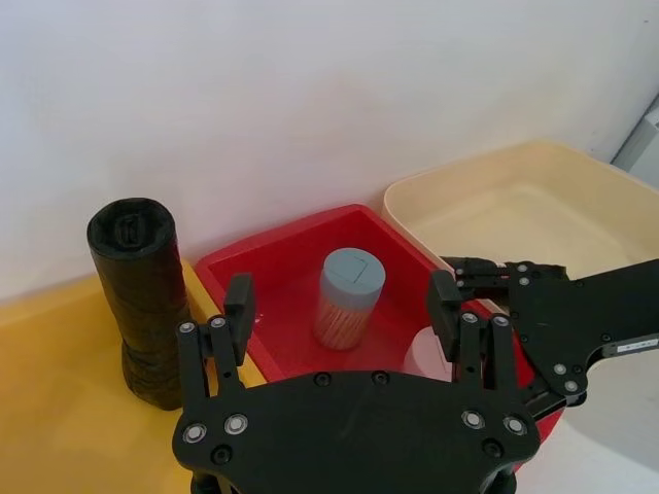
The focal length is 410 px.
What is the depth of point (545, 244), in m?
0.55
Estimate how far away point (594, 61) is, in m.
0.55
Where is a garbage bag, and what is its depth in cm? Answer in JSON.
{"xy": [142, 298], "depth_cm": 21.0}
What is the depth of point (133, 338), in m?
0.23
